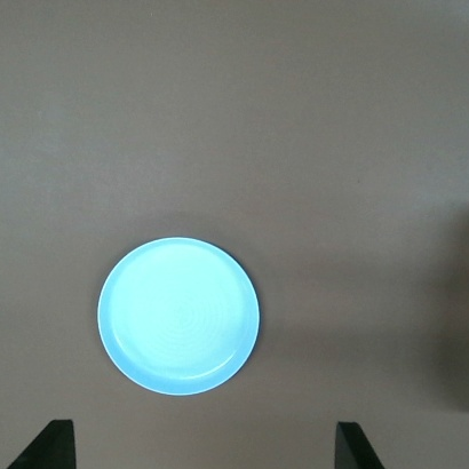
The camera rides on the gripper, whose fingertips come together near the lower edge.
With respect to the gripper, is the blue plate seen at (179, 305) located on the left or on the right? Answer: left
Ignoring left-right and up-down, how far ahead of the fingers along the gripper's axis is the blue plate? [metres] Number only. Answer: 0.363
